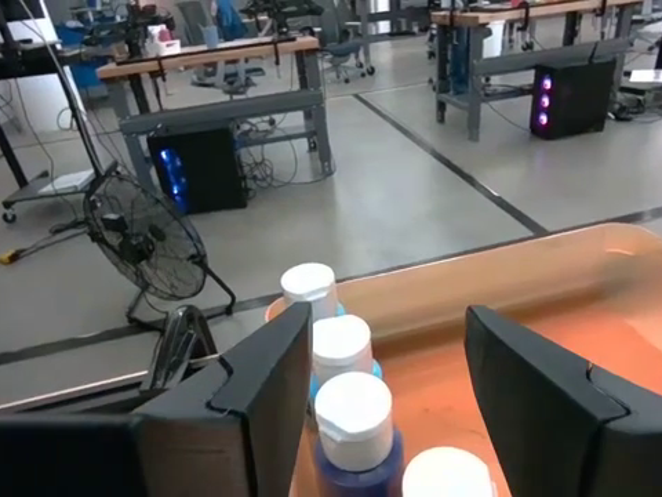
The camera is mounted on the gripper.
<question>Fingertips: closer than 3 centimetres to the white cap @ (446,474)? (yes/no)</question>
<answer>No</answer>
